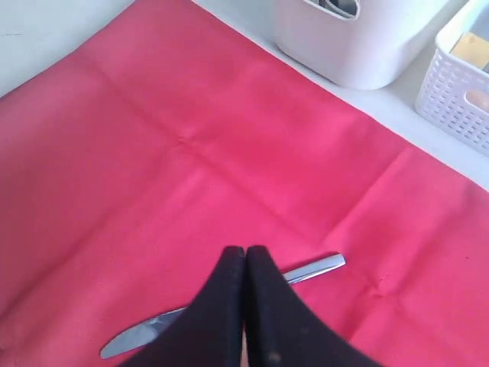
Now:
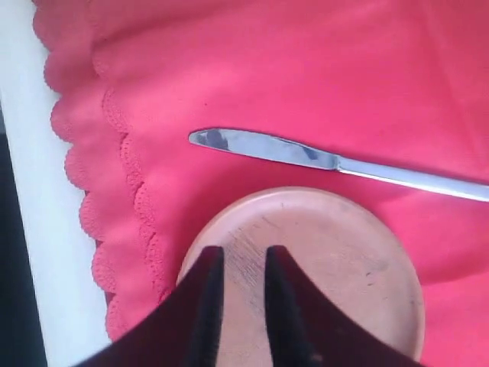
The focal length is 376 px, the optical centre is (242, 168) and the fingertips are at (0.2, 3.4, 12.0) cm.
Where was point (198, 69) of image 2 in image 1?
[86, 295]
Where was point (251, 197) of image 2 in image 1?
out of view
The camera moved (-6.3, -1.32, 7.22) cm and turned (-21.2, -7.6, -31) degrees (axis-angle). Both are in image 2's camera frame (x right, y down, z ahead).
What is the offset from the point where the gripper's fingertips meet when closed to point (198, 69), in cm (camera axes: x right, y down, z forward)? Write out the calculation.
Same point in image 1: (86, 295)
Lens distortion: small
Corrected for the turn = (86, 295) rotated by (21.2, 7.6, 31) degrees = (138, 77)
Disparity in x = 138 − 198 = -60 px
Pixels from centre = 138 − 242 = -104 px
Depth = (focal length × move right − pixels from centre × move ahead) / disparity = (376 × (-6.3) − (-104) × 7.22) / (-60) = (-2368.8 − (-750.88)) / (-60) = -1617.92 / (-60) = 27.0 cm
Right of the camera = (x − centre x) × depth / focal length = (198 − 242) × 27.0 / 376 = -3.2 cm
Down from the camera = (y − centre y) × depth / focal length = (69 − 168) × 27.0 / 376 = -7.1 cm
Offset = (right, down, depth) − fingertips = (-3.2, -7.1, 27.0) − (0.2, 3.4, 12.0) = (-3.4, -10.5, 15.0) cm
Between the fingers? no
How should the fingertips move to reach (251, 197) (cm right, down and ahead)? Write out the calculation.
Same point in image 1: out of view, so can't triangulate
Depth ≈ 23.5 cm
Right of the camera = (x − centre x) × depth / focal length = (251 − 242) × 23.5 / 376 = 0.6 cm
Down from the camera = (y − centre y) × depth / focal length = (197 − 168) × 23.5 / 376 = 1.8 cm
Offset = (right, down, depth) − fingertips = (0.6, 1.8, 23.5) − (0.2, 3.4, 12.0) = (0.4, -1.6, 11.5) cm
Between the fingers? no
